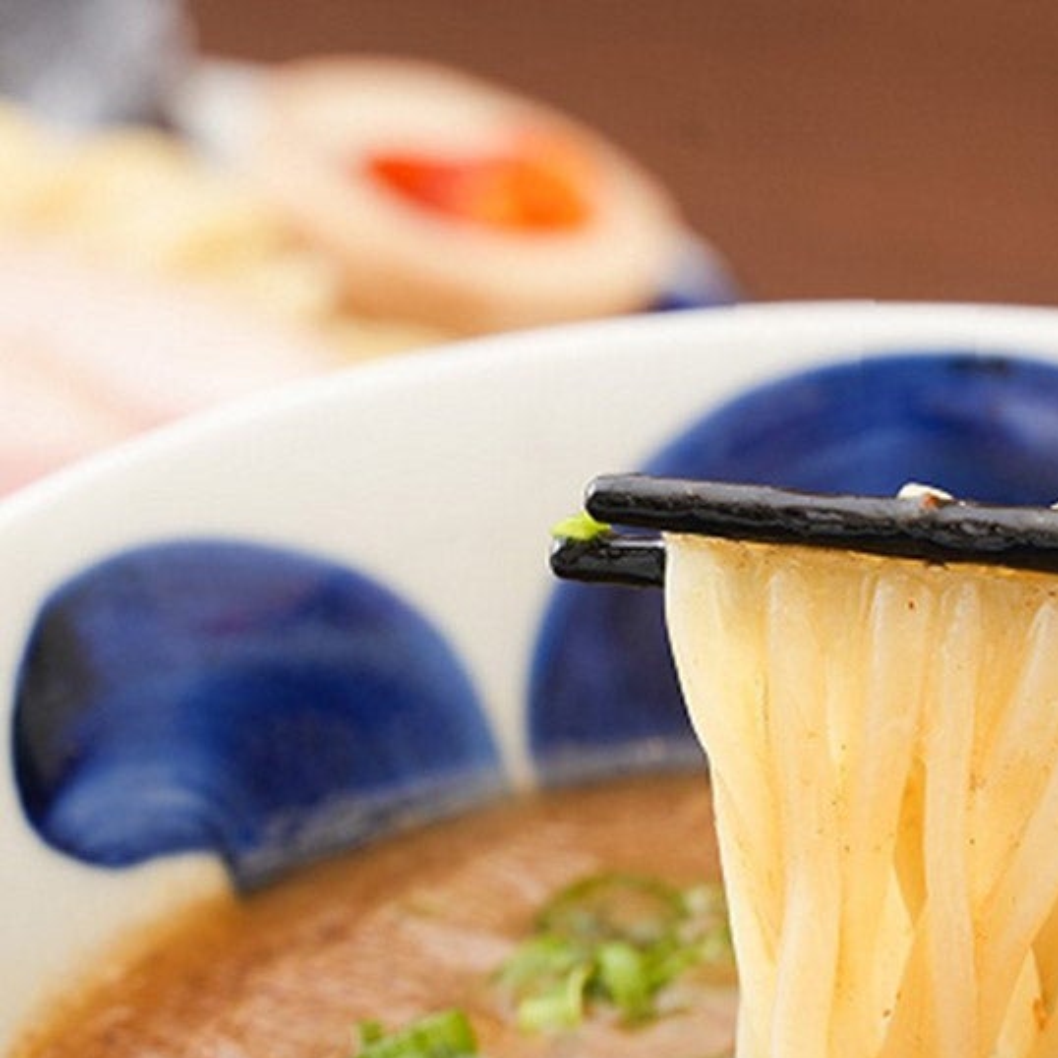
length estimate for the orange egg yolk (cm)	2.8
